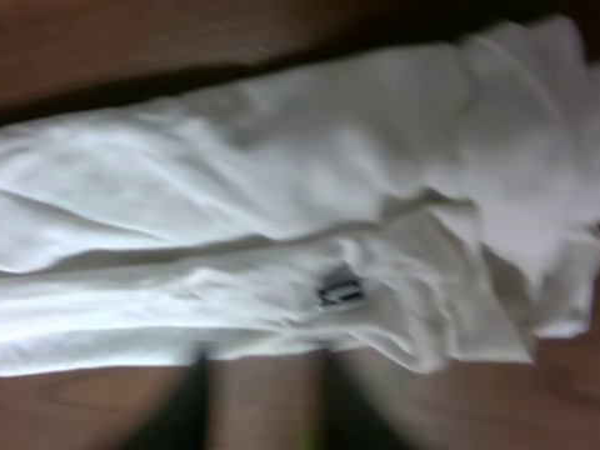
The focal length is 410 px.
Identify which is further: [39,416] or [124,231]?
[39,416]

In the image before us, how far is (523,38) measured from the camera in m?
0.12

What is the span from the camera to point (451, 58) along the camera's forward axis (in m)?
0.12

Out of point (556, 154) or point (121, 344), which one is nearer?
point (556, 154)

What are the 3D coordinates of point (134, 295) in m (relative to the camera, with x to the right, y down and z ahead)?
(-0.072, 0.031, 0.171)

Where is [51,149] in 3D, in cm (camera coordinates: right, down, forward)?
(-9.3, -2.8, 14.4)

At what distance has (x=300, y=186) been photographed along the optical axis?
141mm

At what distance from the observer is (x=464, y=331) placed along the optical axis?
0.550 feet

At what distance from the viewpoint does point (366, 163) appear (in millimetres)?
134

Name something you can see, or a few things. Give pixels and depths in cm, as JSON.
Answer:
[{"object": "tag", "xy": [340, 290], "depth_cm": 16.6}]

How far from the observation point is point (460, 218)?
0.14m

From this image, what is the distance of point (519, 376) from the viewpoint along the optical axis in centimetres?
20.3

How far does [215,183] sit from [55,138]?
0.06m

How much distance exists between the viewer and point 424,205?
0.471 feet

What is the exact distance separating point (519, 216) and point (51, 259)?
0.603 ft

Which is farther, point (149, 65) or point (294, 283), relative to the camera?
point (294, 283)

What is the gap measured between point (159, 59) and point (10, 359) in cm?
18.6
